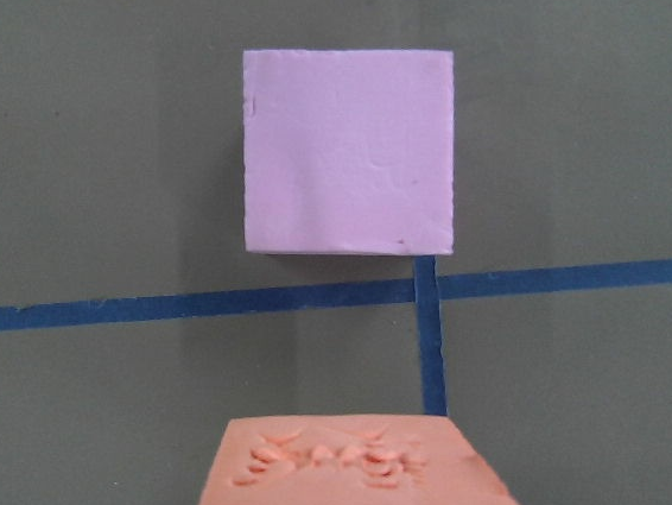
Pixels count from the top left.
1. How wide must the gripper open to fit around the pink block @ (349, 130)?
[A] 2.8 cm [B] 6.1 cm
[B]
2. What's the camera depth reading for the pink block @ (349, 130)?
[A] 16.3 cm [B] 44.0 cm [C] 26.8 cm
[A]
